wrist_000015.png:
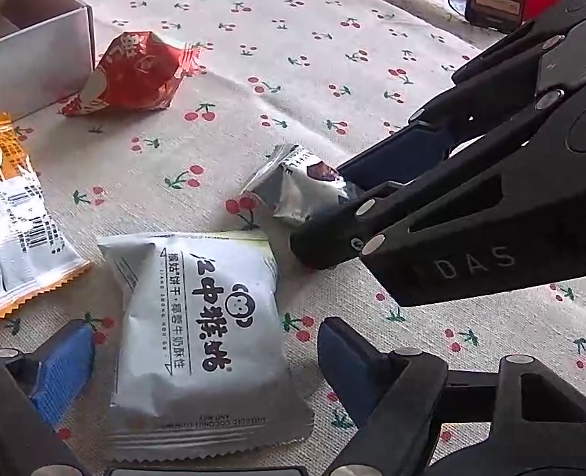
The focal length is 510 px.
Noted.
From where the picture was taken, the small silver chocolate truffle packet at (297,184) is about 19.1 cm away.
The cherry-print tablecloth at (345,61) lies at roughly 29.7 cm from the camera.
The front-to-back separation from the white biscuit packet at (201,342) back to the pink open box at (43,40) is 6.5 cm.
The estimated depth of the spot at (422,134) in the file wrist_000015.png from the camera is 17.8 cm.
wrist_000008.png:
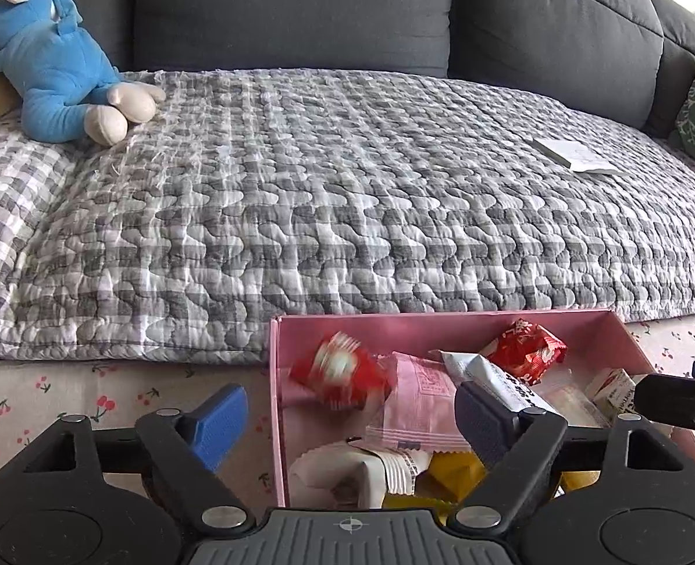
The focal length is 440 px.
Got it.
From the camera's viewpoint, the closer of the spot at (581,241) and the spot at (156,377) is the spot at (156,377).
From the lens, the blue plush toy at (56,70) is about 38.1 cm away.
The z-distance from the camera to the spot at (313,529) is 5.8 cm.
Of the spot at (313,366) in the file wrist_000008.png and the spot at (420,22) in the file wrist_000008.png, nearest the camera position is the spot at (313,366) in the file wrist_000008.png.
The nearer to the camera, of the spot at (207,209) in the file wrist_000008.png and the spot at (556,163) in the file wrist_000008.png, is the spot at (207,209) in the file wrist_000008.png.
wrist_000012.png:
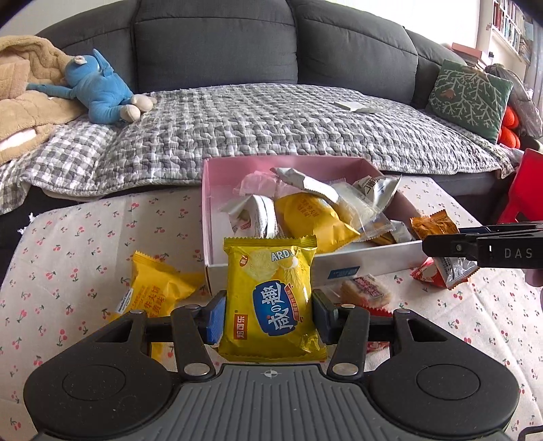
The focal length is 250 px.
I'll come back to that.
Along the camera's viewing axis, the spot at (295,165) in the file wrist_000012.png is 36.8 cm out.
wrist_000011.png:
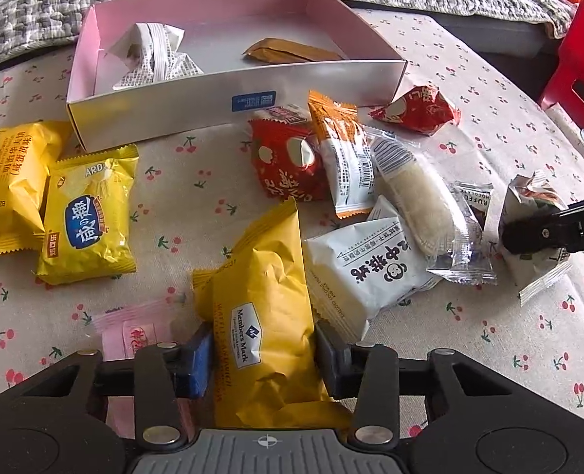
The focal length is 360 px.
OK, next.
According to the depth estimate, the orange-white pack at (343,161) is 19.8 cm from the camera.
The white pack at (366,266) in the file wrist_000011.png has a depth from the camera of 18.4 cm.
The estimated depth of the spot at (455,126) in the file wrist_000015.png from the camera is 17.3 cm.
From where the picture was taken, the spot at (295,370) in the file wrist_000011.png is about 11.9 cm away.
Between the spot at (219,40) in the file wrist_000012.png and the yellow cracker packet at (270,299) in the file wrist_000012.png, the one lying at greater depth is the spot at (219,40) in the file wrist_000012.png.
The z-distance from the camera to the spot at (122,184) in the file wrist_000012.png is 32.2 cm.
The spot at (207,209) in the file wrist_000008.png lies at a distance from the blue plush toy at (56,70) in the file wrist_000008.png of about 32.7 cm.
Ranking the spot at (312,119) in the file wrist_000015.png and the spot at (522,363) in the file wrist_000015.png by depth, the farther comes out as the spot at (312,119) in the file wrist_000015.png.
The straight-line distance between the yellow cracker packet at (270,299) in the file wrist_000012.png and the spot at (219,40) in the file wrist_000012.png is 84.3 cm.
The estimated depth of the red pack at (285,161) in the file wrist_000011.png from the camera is 19.0 cm.
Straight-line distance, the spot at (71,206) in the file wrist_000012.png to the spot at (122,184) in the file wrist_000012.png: 10.2 cm.
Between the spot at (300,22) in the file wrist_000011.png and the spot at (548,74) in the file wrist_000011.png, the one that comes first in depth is the spot at (300,22) in the file wrist_000011.png.
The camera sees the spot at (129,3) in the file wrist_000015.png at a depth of 31.4 cm.
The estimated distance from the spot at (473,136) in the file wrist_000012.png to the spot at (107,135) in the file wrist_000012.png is 122.4 cm.
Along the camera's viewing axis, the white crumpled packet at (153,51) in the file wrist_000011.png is 23.0 cm out.
